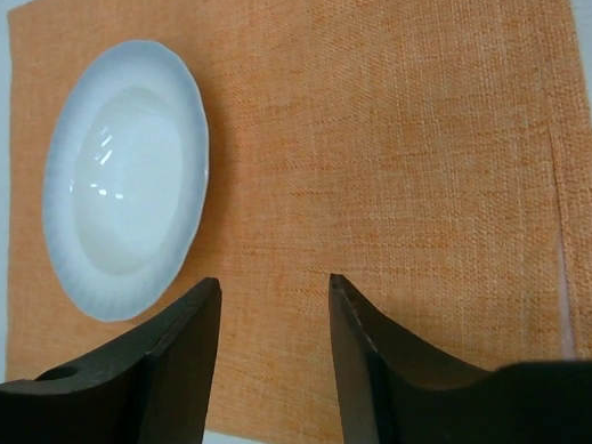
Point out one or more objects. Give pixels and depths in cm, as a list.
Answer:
- cloth [402,156]: 20.0 cm

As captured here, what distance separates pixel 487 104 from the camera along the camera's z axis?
18.0cm

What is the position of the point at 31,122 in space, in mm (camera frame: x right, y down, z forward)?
(-248, -93, 417)

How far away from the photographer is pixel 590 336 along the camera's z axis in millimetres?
153

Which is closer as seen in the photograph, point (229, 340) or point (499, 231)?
point (499, 231)

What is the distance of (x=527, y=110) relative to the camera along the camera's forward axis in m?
0.171

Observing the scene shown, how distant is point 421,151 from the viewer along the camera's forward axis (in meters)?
0.195

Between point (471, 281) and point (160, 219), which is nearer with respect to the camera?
point (471, 281)

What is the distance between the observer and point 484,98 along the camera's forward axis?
181mm

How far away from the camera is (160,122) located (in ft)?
0.946

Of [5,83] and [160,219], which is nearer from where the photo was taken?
[160,219]

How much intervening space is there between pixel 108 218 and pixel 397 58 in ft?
0.740

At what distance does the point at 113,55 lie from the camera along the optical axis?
0.294m

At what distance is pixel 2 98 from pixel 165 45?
31.7 cm

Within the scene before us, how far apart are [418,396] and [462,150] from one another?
16.1 centimetres

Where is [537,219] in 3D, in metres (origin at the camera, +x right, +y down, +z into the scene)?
(0.087, -0.001, 0.163)

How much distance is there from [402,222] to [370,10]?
10.4 centimetres

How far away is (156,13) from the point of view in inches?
12.63
